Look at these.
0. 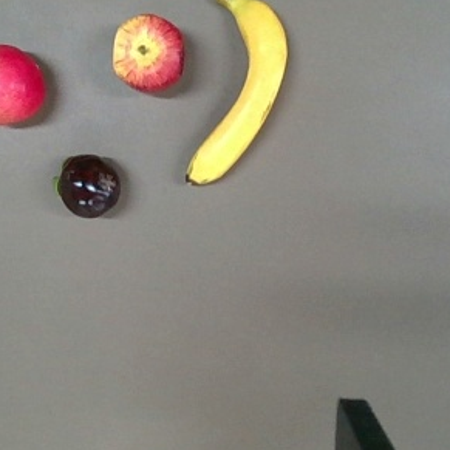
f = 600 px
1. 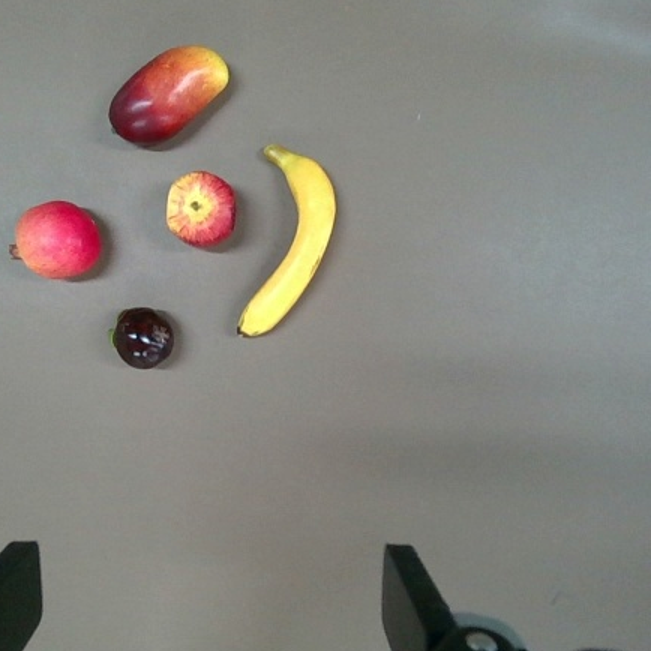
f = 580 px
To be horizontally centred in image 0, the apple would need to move right.
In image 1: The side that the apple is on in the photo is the left.
